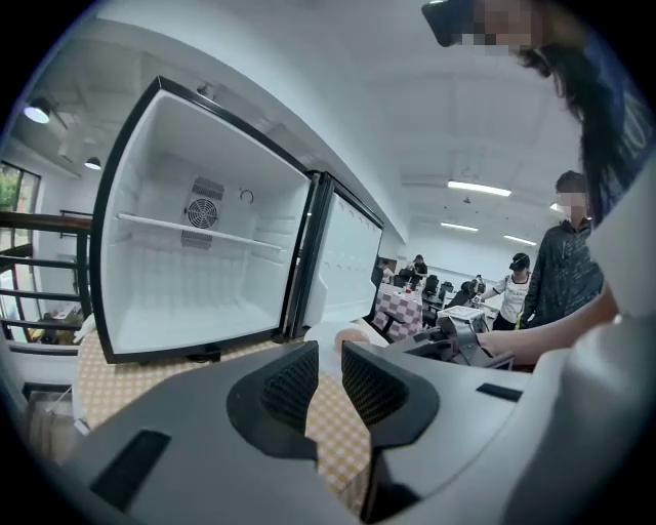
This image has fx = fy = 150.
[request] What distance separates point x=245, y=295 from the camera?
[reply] about 19.6 in
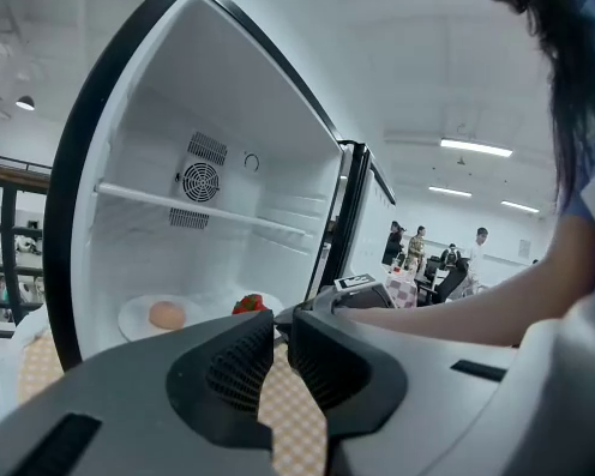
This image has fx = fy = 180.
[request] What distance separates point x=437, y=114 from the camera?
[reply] about 96.3 in
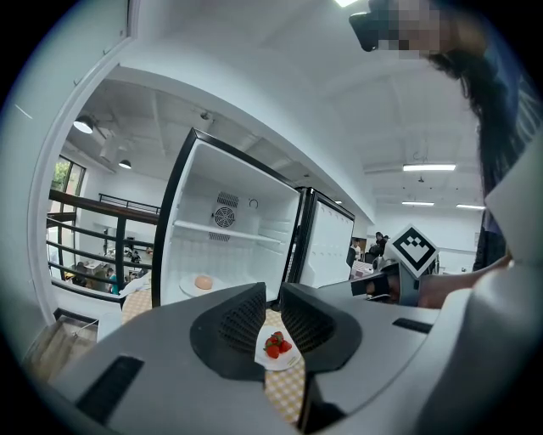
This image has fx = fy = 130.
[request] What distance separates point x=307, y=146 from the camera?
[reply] about 66.6 in
